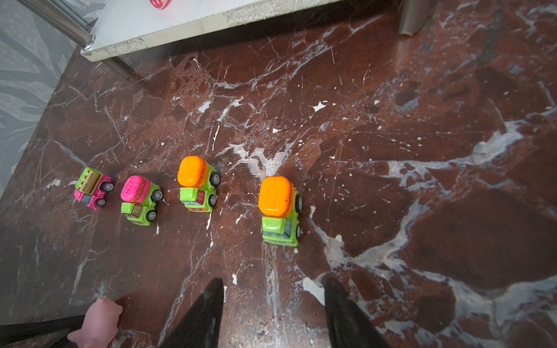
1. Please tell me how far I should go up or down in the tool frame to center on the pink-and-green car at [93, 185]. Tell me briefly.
Shift 4.6 cm down.
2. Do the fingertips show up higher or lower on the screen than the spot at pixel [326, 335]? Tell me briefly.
The fingertips are higher in the picture.
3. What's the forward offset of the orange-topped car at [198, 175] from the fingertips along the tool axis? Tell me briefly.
The orange-topped car at [198, 175] is 11.0 cm ahead.
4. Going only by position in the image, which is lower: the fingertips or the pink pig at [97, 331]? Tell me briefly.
The pink pig at [97, 331] is lower in the image.
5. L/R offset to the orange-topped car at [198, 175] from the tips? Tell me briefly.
My estimate is 6.9 cm left.
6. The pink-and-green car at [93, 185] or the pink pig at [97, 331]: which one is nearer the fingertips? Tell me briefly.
Closest is the pink pig.
